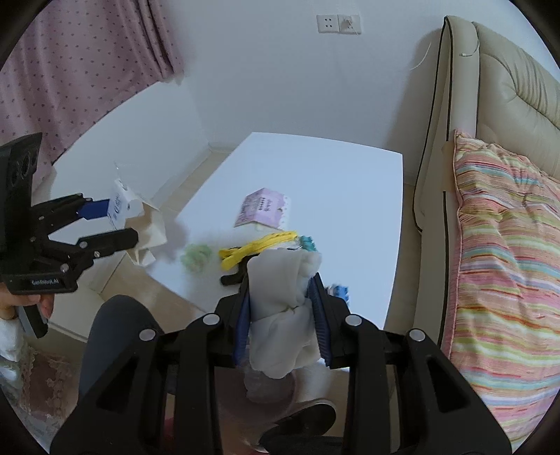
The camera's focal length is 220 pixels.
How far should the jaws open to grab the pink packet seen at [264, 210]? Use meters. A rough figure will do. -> around 0.07 meters
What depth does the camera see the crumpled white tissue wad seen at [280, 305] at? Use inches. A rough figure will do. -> around 4 inches
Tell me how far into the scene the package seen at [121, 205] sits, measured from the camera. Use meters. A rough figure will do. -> around 0.15 meters
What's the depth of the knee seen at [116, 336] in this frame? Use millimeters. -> around 232 millimeters
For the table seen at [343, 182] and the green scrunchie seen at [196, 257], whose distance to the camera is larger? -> the table
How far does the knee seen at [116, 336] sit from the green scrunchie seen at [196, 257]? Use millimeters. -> around 198 millimeters
